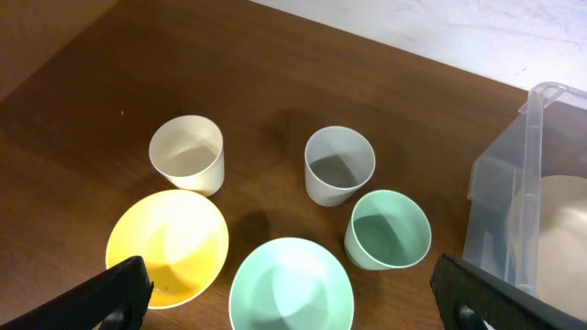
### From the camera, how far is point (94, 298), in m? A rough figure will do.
Depth: 0.07m.

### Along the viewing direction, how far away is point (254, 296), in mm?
About 324mm from the camera.

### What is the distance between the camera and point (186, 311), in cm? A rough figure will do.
Its depth is about 32cm.

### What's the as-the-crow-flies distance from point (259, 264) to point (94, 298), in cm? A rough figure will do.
My estimate is 27cm.

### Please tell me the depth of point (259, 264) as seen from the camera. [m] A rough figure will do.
I'd estimate 0.32m.

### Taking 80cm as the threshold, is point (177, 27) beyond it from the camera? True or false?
False.

